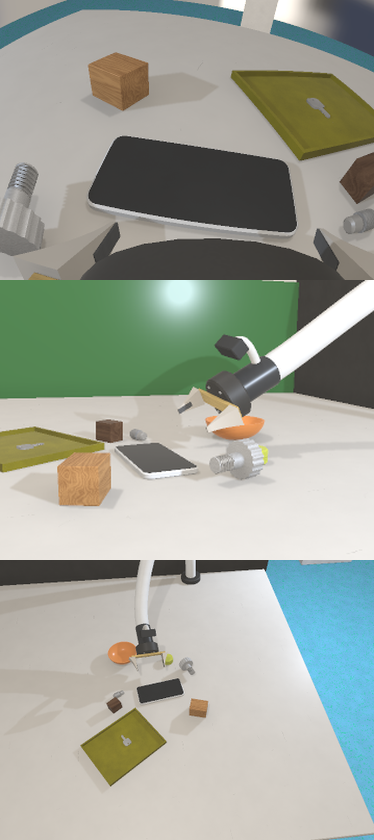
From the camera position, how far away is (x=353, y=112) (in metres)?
0.288

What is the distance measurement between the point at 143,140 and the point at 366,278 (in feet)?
0.608

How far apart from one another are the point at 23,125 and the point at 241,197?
0.776ft

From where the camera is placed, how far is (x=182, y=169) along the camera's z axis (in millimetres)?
184

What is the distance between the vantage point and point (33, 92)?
0.277 meters

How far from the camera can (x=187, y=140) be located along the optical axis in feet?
0.725

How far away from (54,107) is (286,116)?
0.265 m

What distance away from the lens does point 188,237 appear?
0.492 ft

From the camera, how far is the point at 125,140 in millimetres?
204

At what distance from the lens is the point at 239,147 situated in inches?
8.59

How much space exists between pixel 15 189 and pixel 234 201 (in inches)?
5.99

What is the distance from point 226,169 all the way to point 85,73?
244 mm

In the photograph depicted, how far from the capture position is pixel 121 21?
1.702ft

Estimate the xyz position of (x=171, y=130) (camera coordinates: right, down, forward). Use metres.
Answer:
(-0.015, -0.009, 0.229)

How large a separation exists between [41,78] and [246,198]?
320 millimetres

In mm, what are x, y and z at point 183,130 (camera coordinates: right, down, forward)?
(-3, -9, 231)

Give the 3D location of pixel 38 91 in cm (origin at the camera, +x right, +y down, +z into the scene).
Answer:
(-19.9, -6.9, 27.8)

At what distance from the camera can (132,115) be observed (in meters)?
0.244
